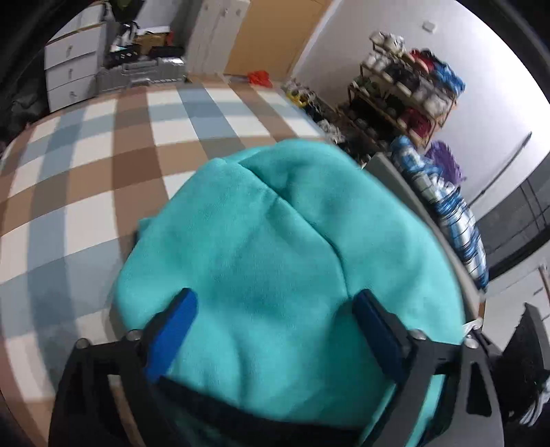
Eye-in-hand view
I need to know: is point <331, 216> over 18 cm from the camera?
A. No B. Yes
A. No

